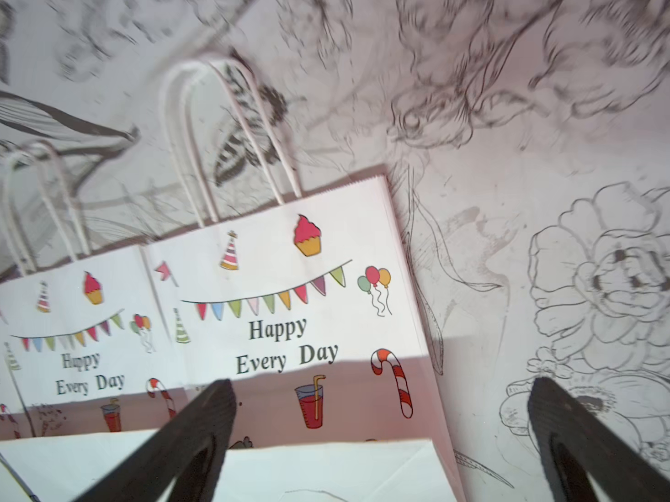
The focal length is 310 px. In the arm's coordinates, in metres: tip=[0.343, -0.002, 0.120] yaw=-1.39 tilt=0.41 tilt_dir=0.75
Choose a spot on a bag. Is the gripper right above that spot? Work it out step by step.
Bag: pixel (285, 295)
Spot straight below the gripper: (421, 282)
Error right in the image: about -0.101 m
Error up in the image: about -0.017 m
Image right, in the arm's axes = (cos(yaw), sin(yaw)) = (cos(-1.39), sin(-1.39)) = (0.180, -0.984)
Image up, in the arm's axes = (-sin(yaw), cos(yaw)) = (0.984, 0.180)
Move = error right * image right + error up * image up = -0.101 * (0.180, -0.984) + (-0.017) * (0.984, 0.180) = (-0.035, 0.096) m
New position = tip + move = (0.343, -0.002) + (-0.035, 0.096) = (0.308, 0.094) m
Length of the move = sqrt((-0.035)^2 + 0.096^2) = 0.102 m
Lined up (within 0.02 m)? 0.102 >= 0.02, so no
